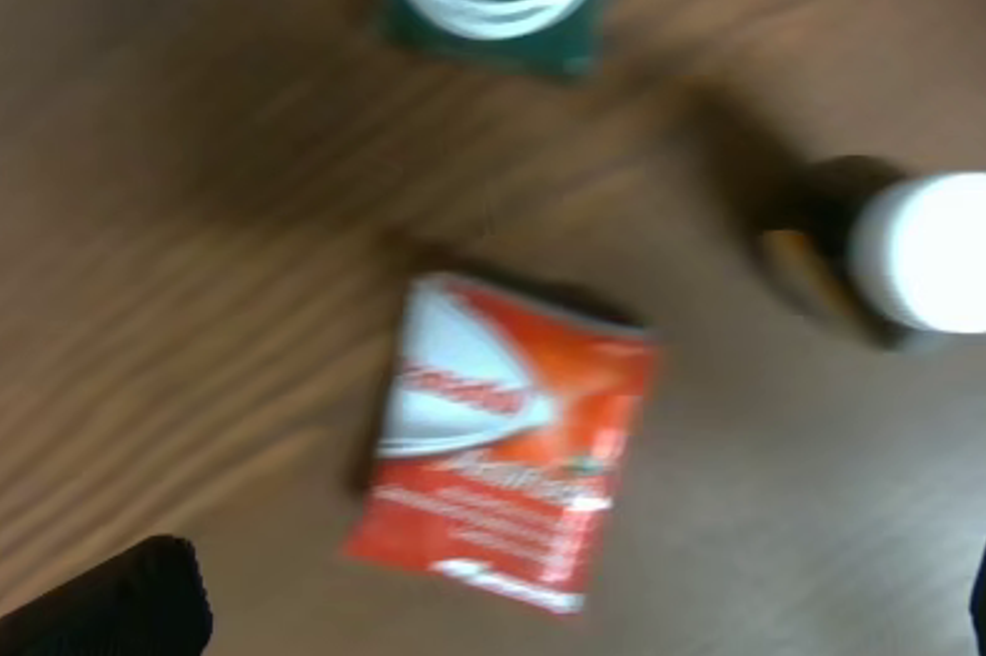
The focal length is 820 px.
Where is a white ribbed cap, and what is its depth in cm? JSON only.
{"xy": [967, 244], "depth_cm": 14.7}
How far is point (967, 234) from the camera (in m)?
0.147
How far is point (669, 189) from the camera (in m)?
0.262
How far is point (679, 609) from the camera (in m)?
0.263
